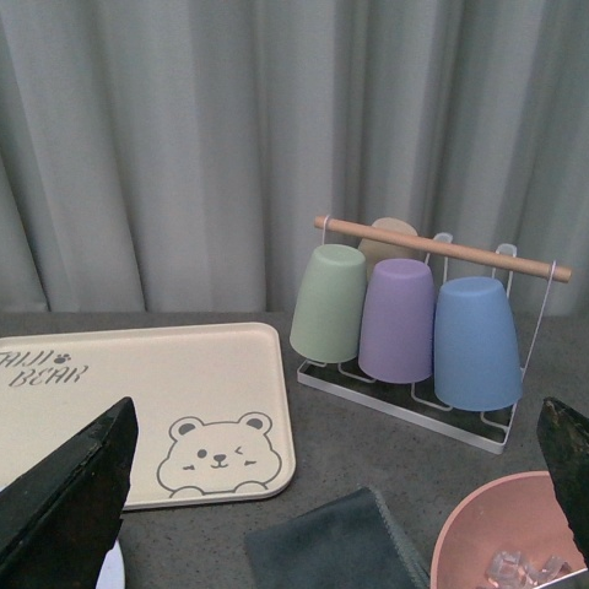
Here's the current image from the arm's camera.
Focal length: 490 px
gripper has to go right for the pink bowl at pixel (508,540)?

Yes

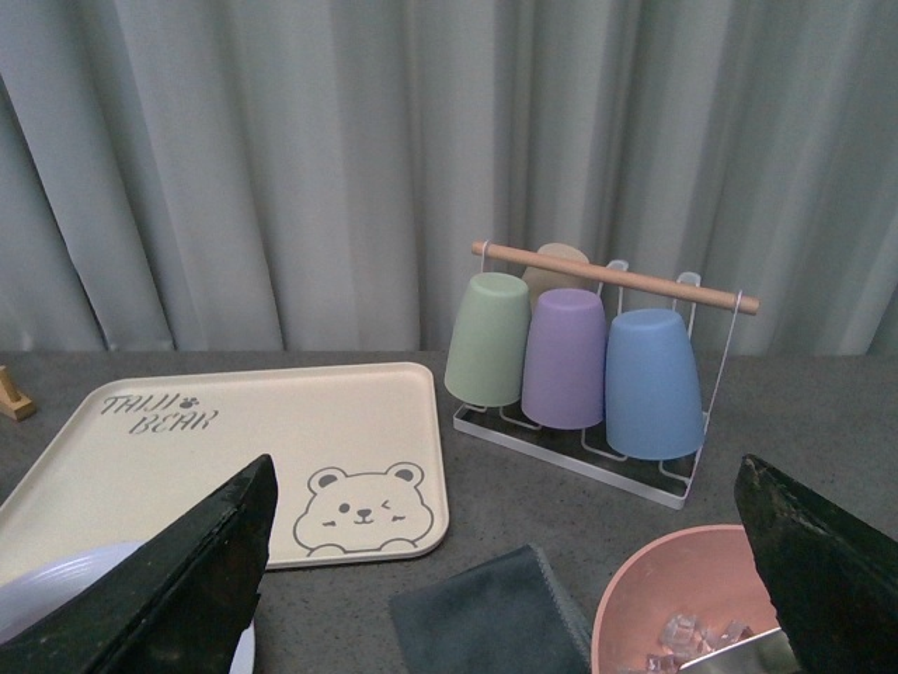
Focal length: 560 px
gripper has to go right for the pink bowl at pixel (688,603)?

Yes

